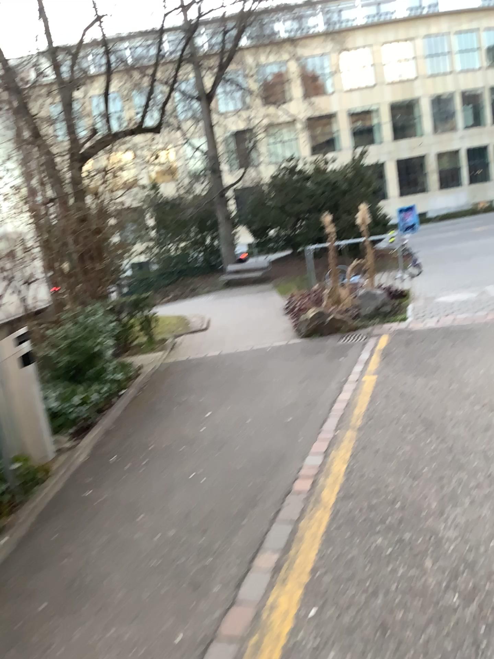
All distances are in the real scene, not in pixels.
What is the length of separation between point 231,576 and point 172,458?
1665 mm

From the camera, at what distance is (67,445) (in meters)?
4.44

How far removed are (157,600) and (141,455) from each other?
1.90 metres

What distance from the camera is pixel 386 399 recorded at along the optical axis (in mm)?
4652

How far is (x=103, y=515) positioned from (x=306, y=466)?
1.32 metres

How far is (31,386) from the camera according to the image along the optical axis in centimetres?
419

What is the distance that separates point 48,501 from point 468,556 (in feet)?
8.50

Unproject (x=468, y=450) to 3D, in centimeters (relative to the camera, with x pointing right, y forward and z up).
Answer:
(139, 341, -80)

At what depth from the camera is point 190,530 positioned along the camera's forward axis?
300 centimetres

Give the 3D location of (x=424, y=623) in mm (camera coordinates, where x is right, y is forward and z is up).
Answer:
(661, 2018, -1112)

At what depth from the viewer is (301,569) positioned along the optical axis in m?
2.49

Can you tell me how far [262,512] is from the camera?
3.09 meters

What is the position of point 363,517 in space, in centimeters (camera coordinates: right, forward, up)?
(61, 285, -102)

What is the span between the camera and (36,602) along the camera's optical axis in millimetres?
2529

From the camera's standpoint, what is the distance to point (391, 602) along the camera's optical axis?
2.16 metres

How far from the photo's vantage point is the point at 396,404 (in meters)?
4.47
